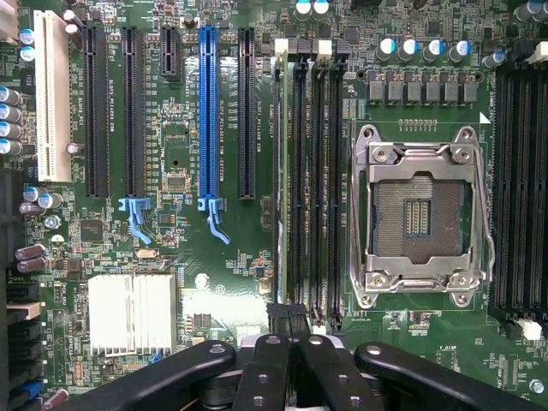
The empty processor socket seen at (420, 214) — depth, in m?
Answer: 0.188 m or so.
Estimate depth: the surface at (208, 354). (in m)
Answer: Somewhere near 0.096 m.
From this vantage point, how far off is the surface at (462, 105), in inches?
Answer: Close to 7.4 in.
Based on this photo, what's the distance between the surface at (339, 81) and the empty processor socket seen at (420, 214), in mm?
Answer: Close to 86 mm.
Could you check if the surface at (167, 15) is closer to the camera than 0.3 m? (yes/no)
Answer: Yes.
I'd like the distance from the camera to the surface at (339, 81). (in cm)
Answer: It's 18.2 cm away.
